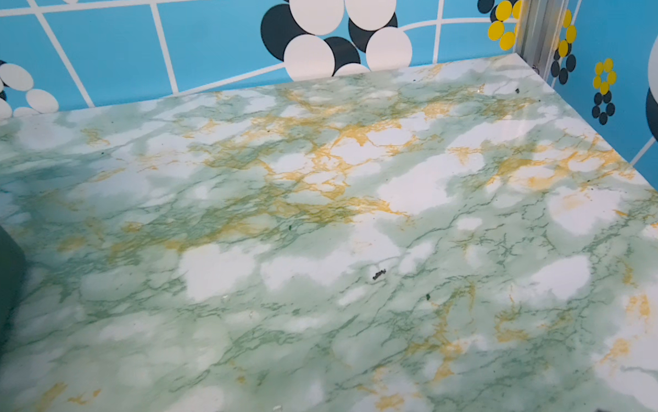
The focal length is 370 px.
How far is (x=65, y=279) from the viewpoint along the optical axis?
258mm

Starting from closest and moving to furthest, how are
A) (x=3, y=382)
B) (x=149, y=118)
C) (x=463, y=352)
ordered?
1. (x=463, y=352)
2. (x=3, y=382)
3. (x=149, y=118)

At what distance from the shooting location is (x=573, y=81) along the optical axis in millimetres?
381

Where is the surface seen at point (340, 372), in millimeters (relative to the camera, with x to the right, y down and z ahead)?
(7, 78, 183)

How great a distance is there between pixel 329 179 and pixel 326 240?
59 millimetres

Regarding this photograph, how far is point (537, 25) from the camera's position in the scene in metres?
0.403

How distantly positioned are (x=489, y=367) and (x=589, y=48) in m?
0.354

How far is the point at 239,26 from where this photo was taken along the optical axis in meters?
0.418

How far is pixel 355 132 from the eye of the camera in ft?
1.079

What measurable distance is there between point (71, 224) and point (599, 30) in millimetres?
481

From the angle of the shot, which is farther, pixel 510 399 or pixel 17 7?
pixel 17 7

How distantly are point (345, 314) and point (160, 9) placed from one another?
0.351m

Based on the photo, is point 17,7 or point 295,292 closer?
point 295,292

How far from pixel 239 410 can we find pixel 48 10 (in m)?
0.398

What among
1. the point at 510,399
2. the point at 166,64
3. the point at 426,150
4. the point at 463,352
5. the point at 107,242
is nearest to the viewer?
the point at 510,399

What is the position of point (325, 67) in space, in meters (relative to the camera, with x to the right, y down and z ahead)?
(0.001, -0.150, 0.444)

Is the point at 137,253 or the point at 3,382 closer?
the point at 3,382

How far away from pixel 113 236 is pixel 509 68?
380mm

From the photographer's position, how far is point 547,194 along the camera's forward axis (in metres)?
0.240

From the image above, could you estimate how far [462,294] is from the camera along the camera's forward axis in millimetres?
200

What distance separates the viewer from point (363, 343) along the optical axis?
0.627ft

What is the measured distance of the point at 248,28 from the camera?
419 mm

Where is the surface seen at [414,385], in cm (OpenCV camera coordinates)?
(4.2, 8.2, 17.1)
